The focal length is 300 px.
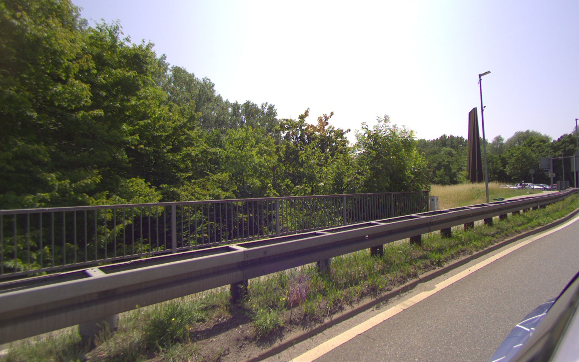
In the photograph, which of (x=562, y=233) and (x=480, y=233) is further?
(x=562, y=233)

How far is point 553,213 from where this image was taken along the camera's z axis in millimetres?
10412

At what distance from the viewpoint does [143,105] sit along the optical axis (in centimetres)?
938

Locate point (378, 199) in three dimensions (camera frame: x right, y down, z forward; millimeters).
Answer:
(3235, 739, 10491)

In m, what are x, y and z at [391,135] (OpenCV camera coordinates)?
(3.67, -1.39, 10.35)

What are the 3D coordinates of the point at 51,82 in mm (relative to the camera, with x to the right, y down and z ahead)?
(-4532, -1769, 5800)

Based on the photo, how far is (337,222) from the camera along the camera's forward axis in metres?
8.88

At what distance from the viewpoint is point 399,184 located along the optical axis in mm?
11336

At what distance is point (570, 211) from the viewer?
462 inches

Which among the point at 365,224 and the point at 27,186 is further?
the point at 365,224

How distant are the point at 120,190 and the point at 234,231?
6.88m

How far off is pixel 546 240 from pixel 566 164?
88.3m

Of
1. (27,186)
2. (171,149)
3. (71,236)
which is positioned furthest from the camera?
(171,149)

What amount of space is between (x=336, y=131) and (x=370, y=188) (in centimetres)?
503

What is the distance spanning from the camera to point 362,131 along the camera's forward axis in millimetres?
11792

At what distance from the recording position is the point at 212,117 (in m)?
76.3

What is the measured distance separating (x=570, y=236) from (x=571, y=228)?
167 cm

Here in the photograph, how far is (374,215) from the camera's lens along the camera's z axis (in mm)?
10501

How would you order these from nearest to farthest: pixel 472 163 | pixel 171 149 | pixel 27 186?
pixel 27 186 < pixel 171 149 < pixel 472 163

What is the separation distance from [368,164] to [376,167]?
0.89 feet

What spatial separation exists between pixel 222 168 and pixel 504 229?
10.5 m

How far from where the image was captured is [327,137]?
48.3 ft

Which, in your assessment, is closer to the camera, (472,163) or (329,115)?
(329,115)
